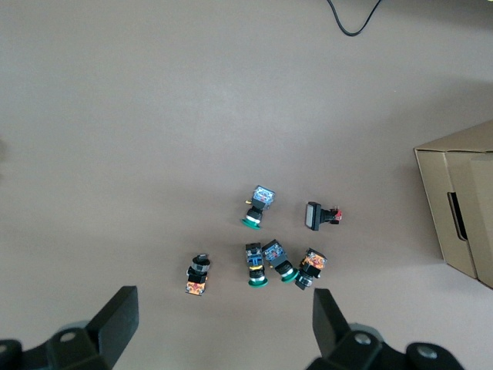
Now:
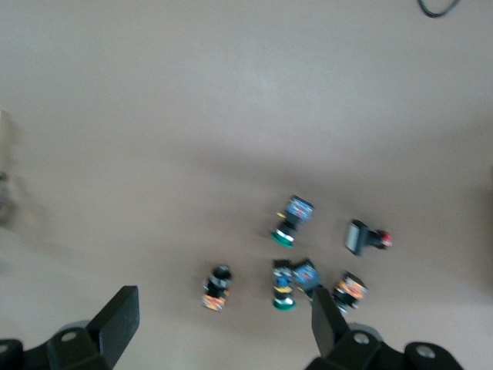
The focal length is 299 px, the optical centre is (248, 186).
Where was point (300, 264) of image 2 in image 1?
[269, 244]
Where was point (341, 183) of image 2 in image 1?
[296, 171]
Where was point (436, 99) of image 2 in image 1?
[362, 98]
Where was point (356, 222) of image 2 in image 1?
[311, 203]
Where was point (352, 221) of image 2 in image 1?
[308, 202]
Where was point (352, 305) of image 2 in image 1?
[317, 276]
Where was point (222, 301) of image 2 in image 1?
[202, 285]
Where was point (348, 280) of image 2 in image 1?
[311, 254]
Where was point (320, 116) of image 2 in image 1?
[272, 116]
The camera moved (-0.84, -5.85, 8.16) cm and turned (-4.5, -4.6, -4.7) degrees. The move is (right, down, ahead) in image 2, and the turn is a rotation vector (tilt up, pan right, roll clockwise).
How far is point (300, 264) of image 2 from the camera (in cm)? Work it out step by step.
Match in image 1: (269, 244)
Lens distortion: small
Without the rotation = (269, 244) rotated by (4.5, 4.6, 4.7) degrees = (289, 223)
Parallax in y = 223 - 264 = -41 px
Pixels from centre = 223 - 186 = 37 px
Depth = (focal length · move down - pixels from centre · move ahead) / parallax = (299 · (-5.85) - 37 · 8.16) / (-41) = (-1749.15 - 301.92) / (-41) = -2051.07 / (-41) = 50.0 cm
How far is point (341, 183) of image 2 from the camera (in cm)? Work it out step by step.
Match in image 1: (296, 171)
Lens distortion: small
Without the rotation = (296, 171) rotated by (4.5, 4.6, 4.7) degrees = (323, 152)
Parallax in y = 152 - 183 = -31 px
Pixels from centre = 152 - 186 = -34 px
Depth = (focal length · move down - pixels from centre · move ahead) / parallax = (299 · (-5.85) - (-34) · 8.16) / (-31) = (-1749.15 - (-277.44)) / (-31) = -1471.71 / (-31) = 47.5 cm
